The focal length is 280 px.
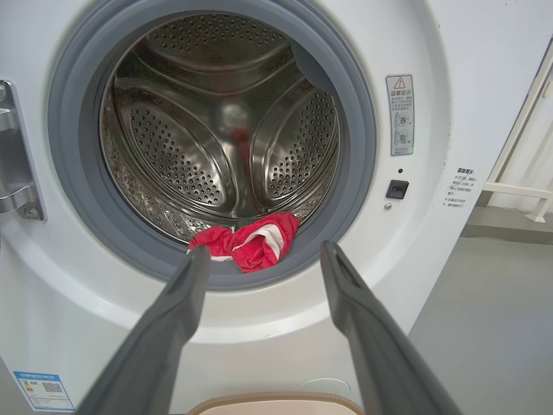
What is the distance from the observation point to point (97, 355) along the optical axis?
349mm

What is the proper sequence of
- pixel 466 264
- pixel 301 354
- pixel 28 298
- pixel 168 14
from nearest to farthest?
pixel 168 14 → pixel 28 298 → pixel 301 354 → pixel 466 264

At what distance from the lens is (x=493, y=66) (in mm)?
242

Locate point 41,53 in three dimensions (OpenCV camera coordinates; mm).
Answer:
(-185, -121, 208)

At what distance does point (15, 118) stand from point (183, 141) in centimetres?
33.6

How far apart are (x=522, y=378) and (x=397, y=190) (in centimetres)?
66.9

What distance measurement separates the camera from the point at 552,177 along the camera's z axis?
118.2 cm

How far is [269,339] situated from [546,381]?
71.4cm

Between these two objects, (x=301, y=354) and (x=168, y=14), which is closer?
(x=168, y=14)

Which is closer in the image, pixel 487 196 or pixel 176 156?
pixel 176 156

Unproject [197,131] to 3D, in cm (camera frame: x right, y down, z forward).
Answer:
(-15.5, -15.0, 55.2)

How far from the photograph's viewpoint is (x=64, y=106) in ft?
0.749

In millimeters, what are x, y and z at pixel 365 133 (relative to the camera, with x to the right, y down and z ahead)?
(87, -72, 274)

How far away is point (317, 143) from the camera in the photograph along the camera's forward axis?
0.547m

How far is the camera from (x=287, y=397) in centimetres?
39.1

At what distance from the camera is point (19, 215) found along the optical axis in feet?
0.862

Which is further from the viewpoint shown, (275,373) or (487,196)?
(487,196)

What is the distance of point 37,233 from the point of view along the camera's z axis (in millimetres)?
278

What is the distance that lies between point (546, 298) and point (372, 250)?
990 mm

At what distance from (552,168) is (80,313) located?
167.1 cm

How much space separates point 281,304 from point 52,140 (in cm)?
30.3

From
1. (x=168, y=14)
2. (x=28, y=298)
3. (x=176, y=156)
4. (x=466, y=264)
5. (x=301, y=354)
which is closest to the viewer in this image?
(x=168, y=14)

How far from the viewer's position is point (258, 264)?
0.345 meters
